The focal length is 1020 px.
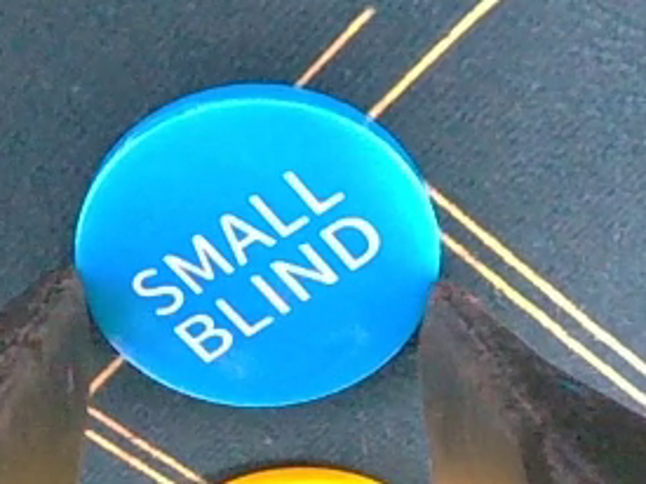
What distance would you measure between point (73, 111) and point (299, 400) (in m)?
0.053

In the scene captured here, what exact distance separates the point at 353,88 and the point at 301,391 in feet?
0.149

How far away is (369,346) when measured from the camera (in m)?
0.145

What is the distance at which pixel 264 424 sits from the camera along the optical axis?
0.532 ft

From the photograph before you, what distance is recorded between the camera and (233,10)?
0.126m

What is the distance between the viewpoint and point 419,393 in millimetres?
160

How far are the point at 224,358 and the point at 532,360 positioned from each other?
0.050 metres

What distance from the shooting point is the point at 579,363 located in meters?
0.158

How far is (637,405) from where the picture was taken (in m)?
0.162

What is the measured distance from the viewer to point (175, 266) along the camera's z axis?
13.8cm

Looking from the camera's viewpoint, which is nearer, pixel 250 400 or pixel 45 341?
pixel 45 341

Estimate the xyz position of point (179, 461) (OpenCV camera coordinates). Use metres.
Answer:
(-0.023, 0.035, 0.166)

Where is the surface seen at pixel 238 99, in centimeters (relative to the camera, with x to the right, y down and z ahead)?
(-1.1, -1.8, 12.8)

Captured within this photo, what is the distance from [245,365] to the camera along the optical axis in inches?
5.76

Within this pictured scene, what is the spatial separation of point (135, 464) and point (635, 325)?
81 millimetres

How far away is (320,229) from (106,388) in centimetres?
4.7

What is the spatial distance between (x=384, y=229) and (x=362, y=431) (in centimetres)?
4.2

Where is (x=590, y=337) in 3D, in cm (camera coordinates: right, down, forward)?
(4.0, 1.4, 15.5)

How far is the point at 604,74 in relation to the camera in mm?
133
